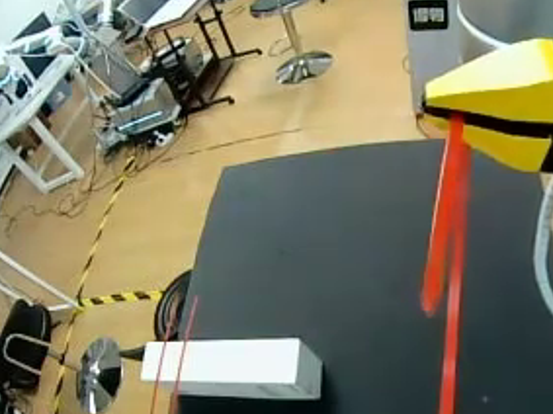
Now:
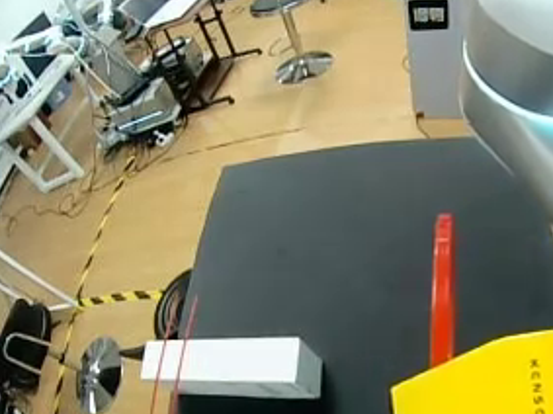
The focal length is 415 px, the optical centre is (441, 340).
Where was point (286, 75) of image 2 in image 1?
[286, 75]
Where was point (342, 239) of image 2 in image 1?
[342, 240]
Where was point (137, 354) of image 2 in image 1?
[137, 355]
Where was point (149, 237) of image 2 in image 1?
[149, 237]
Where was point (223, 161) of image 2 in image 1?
[224, 161]
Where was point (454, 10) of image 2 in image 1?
[453, 10]
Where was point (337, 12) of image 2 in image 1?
[336, 13]
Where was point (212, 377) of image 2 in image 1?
[211, 379]
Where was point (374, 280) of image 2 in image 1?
[374, 281]
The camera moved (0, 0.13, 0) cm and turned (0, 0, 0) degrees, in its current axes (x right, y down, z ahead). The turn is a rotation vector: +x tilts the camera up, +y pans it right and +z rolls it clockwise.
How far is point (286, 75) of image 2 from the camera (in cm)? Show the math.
In image 1: (286, 75)
Lens distortion: too large to triangulate
Depth by eye ~ 204.9 cm
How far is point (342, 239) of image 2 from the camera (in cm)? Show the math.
In image 1: (342, 240)
Lens distortion: small
With the camera's turn undone = (342, 240) rotated by (0, 0, 0) degrees = (342, 240)
Parallax in y = 240 - 239 = 1 px, too small to triangulate
Depth by eye ~ 71.3 cm
